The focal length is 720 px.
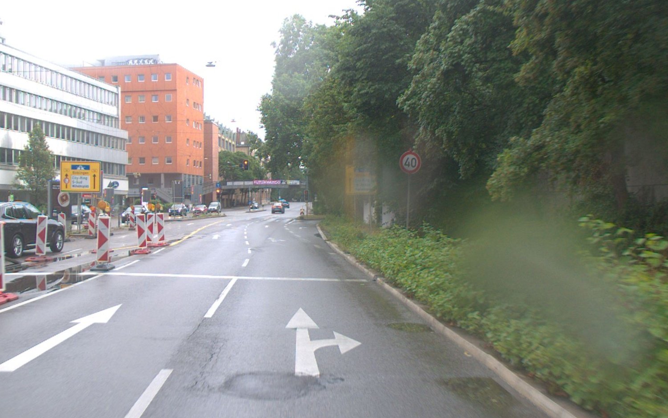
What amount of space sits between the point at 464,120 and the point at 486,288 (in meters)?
7.81

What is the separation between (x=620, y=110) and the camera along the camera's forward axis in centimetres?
925

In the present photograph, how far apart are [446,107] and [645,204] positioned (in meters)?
5.10

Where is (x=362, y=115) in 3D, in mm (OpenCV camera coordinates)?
(1074, -3306, 26774)

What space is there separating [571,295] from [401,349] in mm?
2076

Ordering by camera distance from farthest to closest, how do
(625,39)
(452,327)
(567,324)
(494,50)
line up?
(494,50) > (625,39) > (452,327) > (567,324)

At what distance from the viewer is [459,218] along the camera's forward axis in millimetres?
25904

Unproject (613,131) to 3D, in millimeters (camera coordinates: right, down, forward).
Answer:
(3618, -957, 9434)

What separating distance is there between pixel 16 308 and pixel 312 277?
747cm

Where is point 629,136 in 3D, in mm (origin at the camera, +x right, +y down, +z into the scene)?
(3862, -900, 9548)

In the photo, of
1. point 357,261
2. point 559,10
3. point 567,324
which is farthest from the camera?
point 357,261

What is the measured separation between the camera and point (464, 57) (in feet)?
47.8

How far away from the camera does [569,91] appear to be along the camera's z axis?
11.7m

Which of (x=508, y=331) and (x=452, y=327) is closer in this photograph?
(x=508, y=331)

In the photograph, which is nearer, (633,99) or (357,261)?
(633,99)

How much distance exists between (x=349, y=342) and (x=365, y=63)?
1727cm

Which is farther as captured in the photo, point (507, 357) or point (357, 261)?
point (357, 261)

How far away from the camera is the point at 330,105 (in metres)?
42.1

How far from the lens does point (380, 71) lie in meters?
24.8

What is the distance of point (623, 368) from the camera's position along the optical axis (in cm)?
518

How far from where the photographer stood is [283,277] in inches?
658

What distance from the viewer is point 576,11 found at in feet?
28.3

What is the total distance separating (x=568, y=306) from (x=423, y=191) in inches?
732
